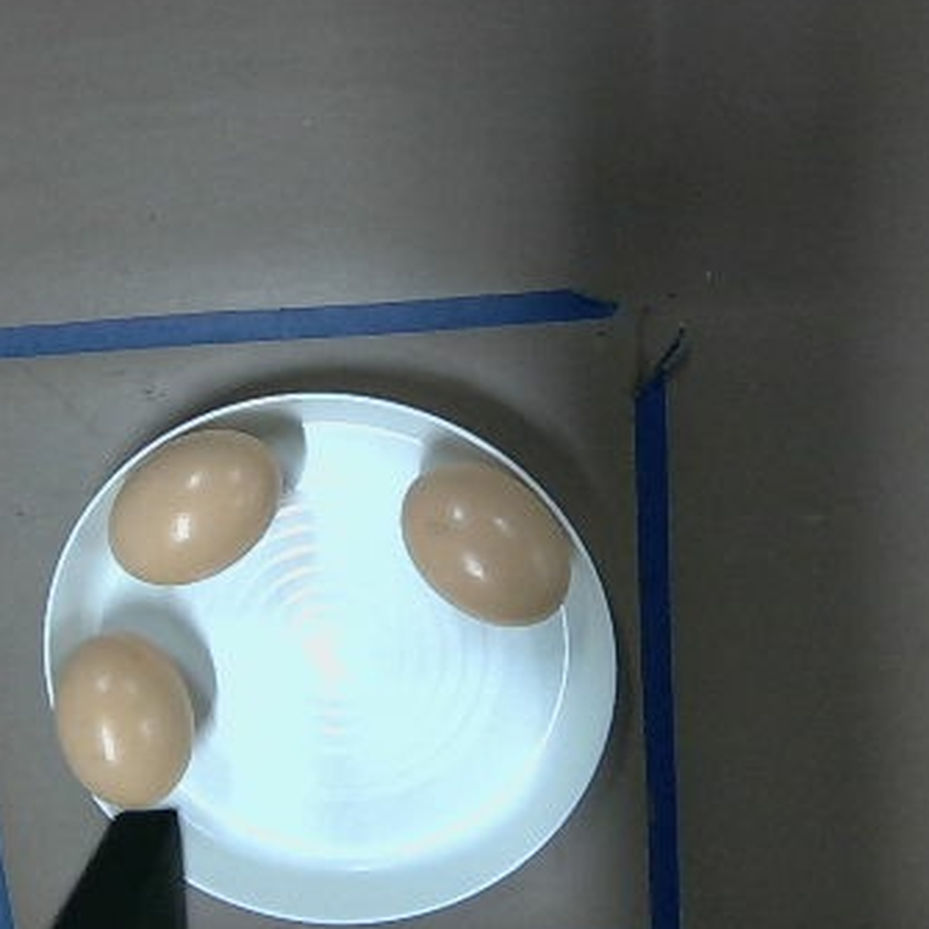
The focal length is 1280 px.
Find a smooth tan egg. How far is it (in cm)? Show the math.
Location: (123, 716)
Edge pixels: (56, 721), (192, 721)
Apparent span = 192 - 56 = 136 px
True span: about 4.1 cm
Distance from the camera = focal length * true span / apparent span = 1280 * 4.1 / 136 = 38.6 cm
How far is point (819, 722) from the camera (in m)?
0.420
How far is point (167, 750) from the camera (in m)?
0.401
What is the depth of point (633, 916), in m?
0.443
